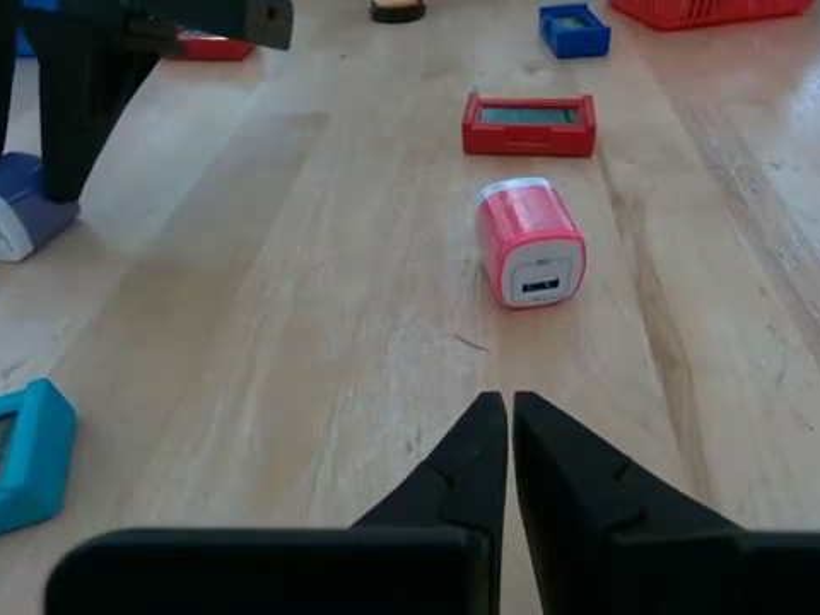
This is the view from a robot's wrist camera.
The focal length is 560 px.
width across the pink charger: 3 centimeters
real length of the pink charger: 4 centimeters
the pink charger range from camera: 17 centimeters
